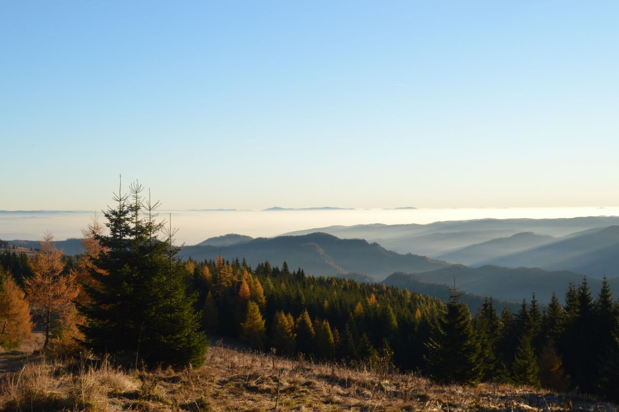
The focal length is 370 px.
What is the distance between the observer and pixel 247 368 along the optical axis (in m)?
13.6

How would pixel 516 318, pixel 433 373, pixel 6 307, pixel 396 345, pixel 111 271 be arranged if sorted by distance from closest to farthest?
pixel 111 271, pixel 433 373, pixel 6 307, pixel 516 318, pixel 396 345

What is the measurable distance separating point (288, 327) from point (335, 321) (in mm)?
16144

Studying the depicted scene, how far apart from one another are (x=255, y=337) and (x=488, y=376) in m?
36.7

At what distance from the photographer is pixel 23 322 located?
37719mm

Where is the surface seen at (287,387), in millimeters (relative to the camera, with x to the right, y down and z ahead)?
(-661, 5343, 10891)

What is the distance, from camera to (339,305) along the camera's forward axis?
74.9 meters

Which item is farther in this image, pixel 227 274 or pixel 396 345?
pixel 227 274

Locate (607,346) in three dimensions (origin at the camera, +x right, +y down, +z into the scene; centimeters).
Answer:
(2738, 1290, 3391)

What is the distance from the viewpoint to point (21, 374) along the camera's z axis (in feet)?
29.6

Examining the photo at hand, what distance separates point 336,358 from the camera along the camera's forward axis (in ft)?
204

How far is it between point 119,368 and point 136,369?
52 centimetres

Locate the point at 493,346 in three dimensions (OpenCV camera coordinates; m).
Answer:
(21.21, 16.11, 42.50)

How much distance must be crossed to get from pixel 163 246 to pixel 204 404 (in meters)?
7.89

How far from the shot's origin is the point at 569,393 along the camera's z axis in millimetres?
14891

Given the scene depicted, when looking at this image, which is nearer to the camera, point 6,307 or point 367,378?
point 367,378

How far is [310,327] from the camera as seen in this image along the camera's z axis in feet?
205

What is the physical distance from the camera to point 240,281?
7281 cm

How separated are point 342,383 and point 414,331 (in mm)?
58888

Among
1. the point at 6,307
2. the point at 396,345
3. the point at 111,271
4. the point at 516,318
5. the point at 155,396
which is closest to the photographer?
the point at 155,396

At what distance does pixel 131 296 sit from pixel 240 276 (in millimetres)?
63109

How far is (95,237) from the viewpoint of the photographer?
16.5m

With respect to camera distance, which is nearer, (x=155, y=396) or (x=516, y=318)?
(x=155, y=396)
